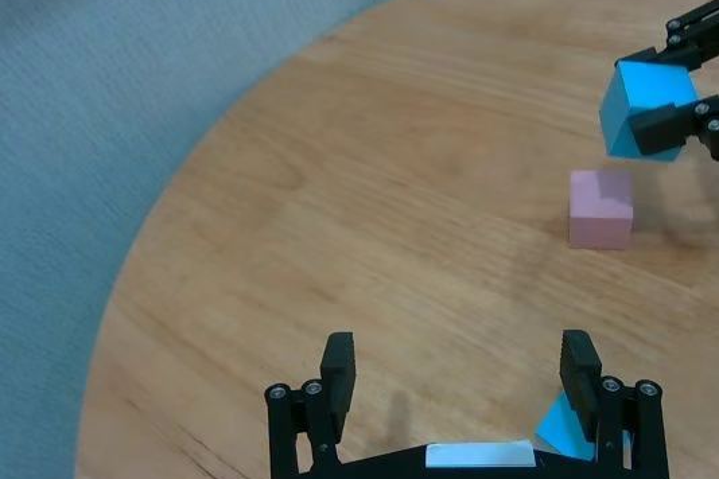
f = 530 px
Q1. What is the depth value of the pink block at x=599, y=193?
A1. 0.268 metres.

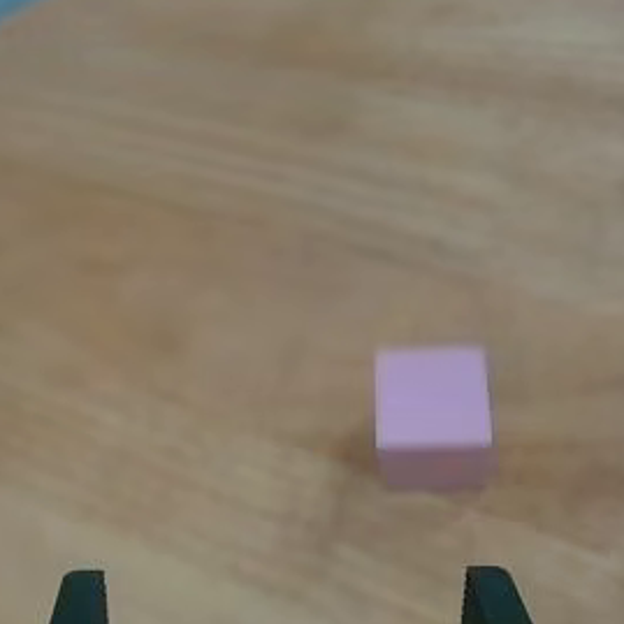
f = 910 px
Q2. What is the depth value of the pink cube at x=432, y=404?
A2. 0.246 metres.

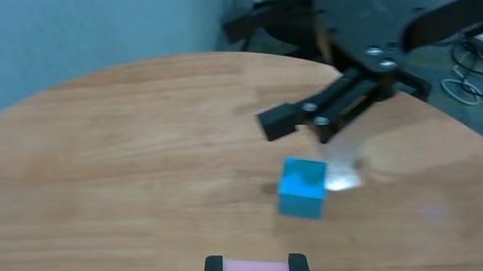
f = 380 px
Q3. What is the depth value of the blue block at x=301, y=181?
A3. 0.259 metres.

